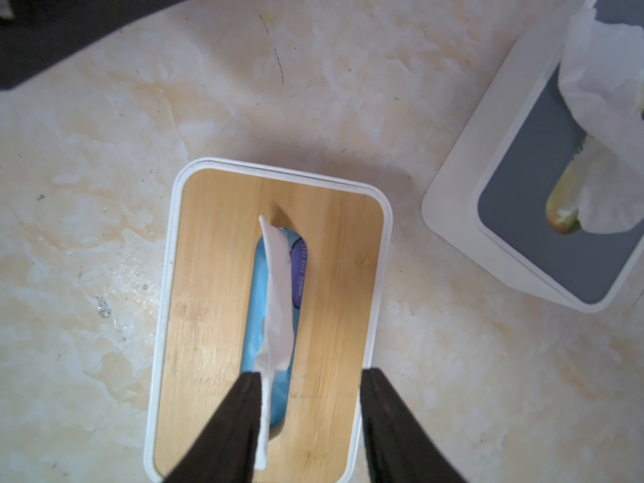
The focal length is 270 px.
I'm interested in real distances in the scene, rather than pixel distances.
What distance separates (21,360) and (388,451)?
26.2 cm

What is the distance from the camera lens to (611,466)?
0.937 ft

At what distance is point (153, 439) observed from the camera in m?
0.148

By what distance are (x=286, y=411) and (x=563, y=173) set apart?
218 mm

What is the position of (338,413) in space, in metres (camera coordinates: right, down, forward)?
(0.010, 0.097, 0.166)

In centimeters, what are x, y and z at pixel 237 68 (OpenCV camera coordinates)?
(-6.2, -11.8, 19.3)

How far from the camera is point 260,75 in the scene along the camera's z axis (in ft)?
0.644

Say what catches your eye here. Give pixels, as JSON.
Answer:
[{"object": "blue pack", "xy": [259, 292]}]

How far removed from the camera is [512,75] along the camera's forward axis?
0.660 ft

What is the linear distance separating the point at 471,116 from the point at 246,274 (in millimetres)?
214

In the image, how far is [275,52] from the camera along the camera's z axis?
19.7 centimetres

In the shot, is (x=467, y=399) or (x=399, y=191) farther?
(x=467, y=399)

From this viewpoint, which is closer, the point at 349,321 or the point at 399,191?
the point at 349,321

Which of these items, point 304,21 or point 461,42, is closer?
point 304,21

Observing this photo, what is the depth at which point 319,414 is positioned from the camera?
0.538 ft

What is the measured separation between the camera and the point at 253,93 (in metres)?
0.197

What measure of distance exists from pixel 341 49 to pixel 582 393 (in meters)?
0.361

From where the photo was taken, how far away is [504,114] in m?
0.185
